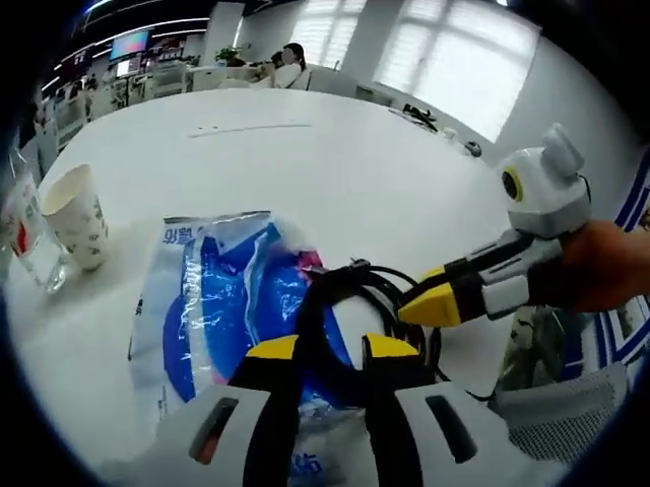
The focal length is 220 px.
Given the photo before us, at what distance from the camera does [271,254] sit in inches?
5.96

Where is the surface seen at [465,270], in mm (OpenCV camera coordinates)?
(114, 24, 156)

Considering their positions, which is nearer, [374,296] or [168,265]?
[168,265]

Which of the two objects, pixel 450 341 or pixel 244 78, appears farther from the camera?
pixel 244 78

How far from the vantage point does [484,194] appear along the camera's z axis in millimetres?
564

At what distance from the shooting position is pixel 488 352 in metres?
0.169

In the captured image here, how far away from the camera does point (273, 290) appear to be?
142 mm

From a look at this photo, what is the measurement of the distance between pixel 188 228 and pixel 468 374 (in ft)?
0.951

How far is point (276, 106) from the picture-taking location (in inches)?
21.89

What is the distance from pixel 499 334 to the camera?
0.624 ft

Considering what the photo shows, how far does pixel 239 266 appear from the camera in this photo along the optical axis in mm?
129

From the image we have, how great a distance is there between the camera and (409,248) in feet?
0.817

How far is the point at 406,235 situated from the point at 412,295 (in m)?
0.113

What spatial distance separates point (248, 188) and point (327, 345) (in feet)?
0.659

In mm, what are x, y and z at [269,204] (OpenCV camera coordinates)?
(-70, -42, 232)

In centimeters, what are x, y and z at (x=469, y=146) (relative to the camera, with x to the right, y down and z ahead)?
(101.1, -70.2, 122.6)

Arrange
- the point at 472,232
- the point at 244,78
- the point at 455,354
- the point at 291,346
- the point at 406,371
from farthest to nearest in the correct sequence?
the point at 244,78, the point at 472,232, the point at 455,354, the point at 291,346, the point at 406,371

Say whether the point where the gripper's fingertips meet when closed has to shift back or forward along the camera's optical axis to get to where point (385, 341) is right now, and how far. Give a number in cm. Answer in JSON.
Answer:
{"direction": "back", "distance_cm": 2.5}

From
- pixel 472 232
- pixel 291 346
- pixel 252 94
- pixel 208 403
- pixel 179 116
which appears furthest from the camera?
pixel 252 94

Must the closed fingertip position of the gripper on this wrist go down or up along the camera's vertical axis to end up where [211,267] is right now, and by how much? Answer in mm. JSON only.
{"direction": "up", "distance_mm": 34}

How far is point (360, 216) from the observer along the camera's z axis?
0.262 metres

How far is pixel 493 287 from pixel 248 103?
70.8cm

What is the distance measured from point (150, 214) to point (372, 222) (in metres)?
0.262

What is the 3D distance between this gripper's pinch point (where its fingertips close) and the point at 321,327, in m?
0.017

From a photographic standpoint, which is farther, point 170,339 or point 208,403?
point 170,339

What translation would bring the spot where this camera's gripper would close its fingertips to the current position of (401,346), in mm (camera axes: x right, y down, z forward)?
(37, 1, -30)

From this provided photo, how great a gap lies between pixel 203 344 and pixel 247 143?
13.10 inches
